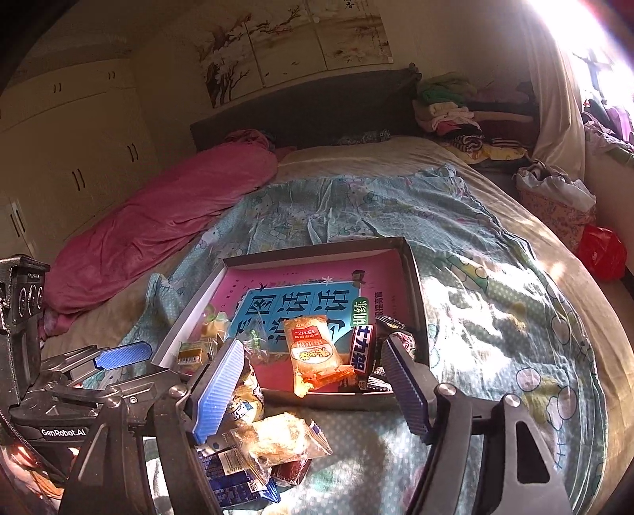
Prompt: Need depth of the point at [463, 265] from the camera. Tell me briefly.
Response: 0.271 m or so.

Prompt: Give me the direct distance from the point at [382, 473] to the pink blanket roll at [158, 225]. Tell me briefly. Don't guess: give "absent" if it isn't shown.
Response: Around 0.762 m, point to point.

Prompt: depth from camera for the orange snack pack
Tell me briefly. Don't guess: give "absent" if it isn't shown.
Response: That's 0.198 m.

Prompt: Give a pixel on a blue patterned quilt, and its distance along the optical axis in metres. Don't guess: give "absent" if it isn't shown.
Response: [496, 316], 0.208 m

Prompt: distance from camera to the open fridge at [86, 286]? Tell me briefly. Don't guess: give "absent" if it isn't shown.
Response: absent

